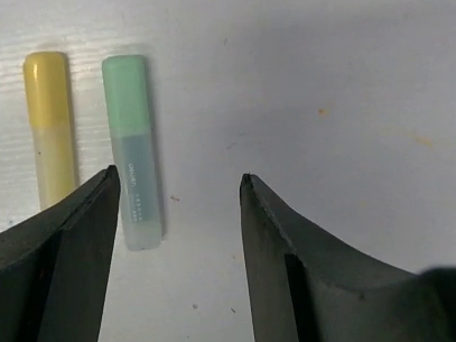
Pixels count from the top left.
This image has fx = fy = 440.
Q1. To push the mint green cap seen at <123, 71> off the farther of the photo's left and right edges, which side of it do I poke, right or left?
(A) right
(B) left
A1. (B)

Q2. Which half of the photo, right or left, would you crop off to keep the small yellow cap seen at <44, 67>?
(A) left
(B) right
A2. (B)

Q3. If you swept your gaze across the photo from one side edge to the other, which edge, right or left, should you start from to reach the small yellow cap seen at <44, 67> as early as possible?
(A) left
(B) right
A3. (A)

